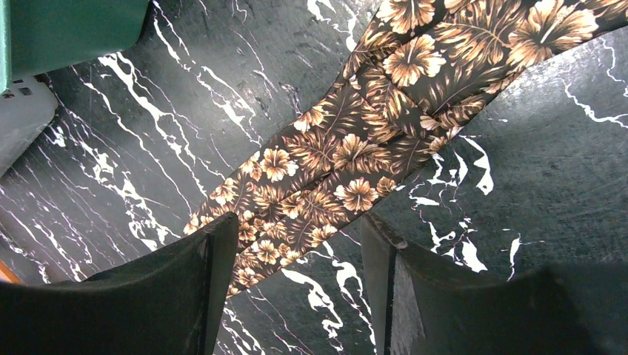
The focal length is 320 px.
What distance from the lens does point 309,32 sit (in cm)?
16.5

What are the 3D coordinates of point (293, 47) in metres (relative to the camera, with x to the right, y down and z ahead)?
(-0.011, -0.072, 0.172)

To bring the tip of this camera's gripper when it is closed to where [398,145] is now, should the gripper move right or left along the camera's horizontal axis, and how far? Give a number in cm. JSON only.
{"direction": "right", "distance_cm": 5.1}

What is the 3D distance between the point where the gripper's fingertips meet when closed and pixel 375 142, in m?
0.058

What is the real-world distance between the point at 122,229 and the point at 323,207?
245 millimetres

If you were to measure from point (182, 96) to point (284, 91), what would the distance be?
7.9 centimetres

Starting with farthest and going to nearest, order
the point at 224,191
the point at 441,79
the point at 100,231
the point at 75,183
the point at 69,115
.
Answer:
the point at 100,231 → the point at 75,183 → the point at 69,115 → the point at 224,191 → the point at 441,79

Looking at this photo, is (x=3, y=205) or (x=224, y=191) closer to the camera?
(x=224, y=191)

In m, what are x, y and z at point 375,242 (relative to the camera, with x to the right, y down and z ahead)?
(0.022, 0.022, 0.113)

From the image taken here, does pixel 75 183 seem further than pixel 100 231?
No

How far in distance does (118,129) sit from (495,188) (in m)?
0.273

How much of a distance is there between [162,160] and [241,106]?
98 millimetres

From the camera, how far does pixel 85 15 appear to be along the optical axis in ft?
0.508

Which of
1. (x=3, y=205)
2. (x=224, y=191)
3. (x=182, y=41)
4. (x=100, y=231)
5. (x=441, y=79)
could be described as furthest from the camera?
(x=3, y=205)

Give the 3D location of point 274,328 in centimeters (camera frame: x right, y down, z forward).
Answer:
(-4.0, 14.6, 31.6)

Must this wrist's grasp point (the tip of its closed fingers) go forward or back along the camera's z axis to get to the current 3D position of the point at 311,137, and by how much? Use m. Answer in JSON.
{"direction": "forward", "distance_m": 0.031}

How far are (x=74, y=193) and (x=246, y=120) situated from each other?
0.831ft

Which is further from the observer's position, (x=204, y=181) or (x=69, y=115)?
(x=69, y=115)

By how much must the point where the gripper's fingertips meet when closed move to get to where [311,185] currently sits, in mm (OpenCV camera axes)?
(6, -15, 51)

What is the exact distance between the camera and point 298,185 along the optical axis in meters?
0.201

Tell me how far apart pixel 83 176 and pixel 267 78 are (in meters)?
0.244

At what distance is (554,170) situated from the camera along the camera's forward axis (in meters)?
0.152

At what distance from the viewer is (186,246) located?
0.321 feet

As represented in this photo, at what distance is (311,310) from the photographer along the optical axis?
0.278 meters

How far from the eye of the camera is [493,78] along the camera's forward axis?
0.137m

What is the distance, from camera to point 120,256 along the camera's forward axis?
1.200ft

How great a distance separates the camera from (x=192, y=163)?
24.5 cm
